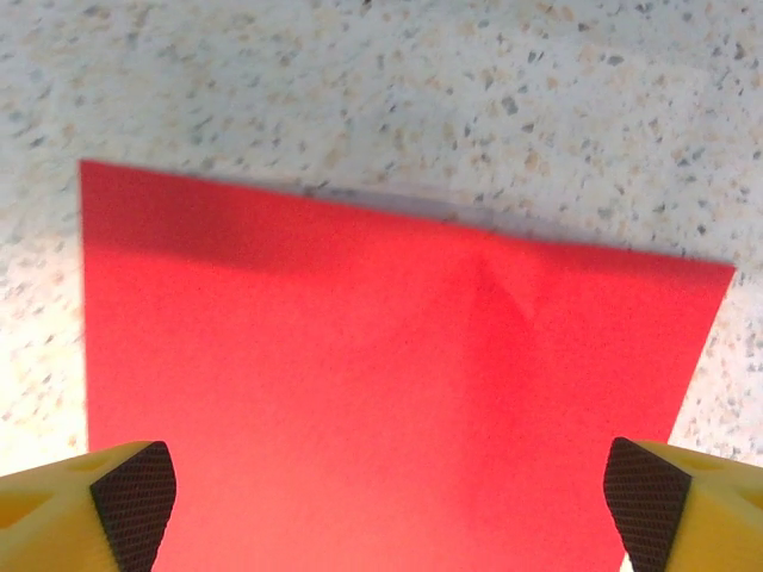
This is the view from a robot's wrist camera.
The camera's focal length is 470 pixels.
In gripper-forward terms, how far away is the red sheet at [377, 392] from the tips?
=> 0.050m
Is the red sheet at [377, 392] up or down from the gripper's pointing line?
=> down
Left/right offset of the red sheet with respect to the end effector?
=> left by 0.004m
